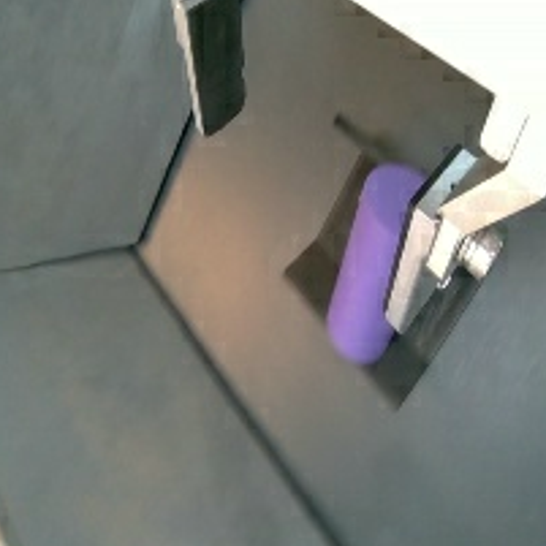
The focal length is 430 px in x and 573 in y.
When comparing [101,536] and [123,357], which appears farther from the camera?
[123,357]

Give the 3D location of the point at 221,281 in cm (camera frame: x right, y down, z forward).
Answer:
(-5.1, 0.6, 42.6)

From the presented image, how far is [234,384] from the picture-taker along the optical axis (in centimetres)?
42.2

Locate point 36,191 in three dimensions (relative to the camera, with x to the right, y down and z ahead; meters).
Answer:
(-0.248, -0.064, 0.448)

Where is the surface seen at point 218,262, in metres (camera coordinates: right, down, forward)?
(-0.054, -0.008, 0.428)

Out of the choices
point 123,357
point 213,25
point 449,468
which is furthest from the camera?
point 123,357

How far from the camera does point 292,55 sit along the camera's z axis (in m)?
0.38

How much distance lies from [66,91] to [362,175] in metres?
0.29

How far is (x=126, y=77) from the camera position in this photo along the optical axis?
41.5cm

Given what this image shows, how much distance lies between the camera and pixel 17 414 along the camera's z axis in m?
0.41

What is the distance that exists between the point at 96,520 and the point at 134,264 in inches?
7.92

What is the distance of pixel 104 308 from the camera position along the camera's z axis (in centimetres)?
45.5

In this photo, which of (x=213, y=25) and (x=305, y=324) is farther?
(x=305, y=324)

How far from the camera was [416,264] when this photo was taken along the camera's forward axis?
4.62 inches

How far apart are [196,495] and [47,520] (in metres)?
0.13

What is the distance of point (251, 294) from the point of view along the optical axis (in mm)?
409

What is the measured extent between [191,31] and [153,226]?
1.141 feet

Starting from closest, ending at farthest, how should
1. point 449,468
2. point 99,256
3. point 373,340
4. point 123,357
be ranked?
1. point 373,340
2. point 449,468
3. point 123,357
4. point 99,256

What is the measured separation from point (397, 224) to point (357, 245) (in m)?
0.03

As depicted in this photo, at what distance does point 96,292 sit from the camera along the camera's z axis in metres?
0.46

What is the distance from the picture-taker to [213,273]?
1.417 feet

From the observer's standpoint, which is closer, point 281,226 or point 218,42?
point 218,42

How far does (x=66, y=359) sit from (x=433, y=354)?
1.146 feet
